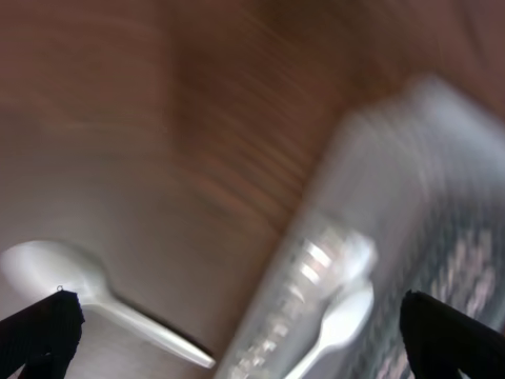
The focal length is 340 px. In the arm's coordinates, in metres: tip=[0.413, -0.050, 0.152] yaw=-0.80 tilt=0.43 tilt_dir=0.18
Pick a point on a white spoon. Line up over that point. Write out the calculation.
White spoon: at (43, 266)
Where the gripper would land: (180, 212)
Error right in the image: about -0.094 m
Error up in the image: about -0.036 m
Image right, in the arm's axes = (cos(yaw), sin(yaw)) = (cos(-0.80), sin(-0.80)) = (0.697, -0.717)
Image up, in the arm's axes = (-sin(yaw), cos(yaw)) = (0.717, 0.697)
Move = error right * image right + error up * image up = -0.094 * (0.697, -0.717) + (-0.036) * (0.717, 0.697) = (-0.091, 0.042) m
Goal = tip + move = (0.413, -0.050) + (-0.091, 0.042) = (0.322, -0.008) m
Distance to move = sqrt((-0.091)^2 + 0.042^2) = 0.100 m
Lined up before the move (within 0.02 m)? 0.100 >= 0.02, so no
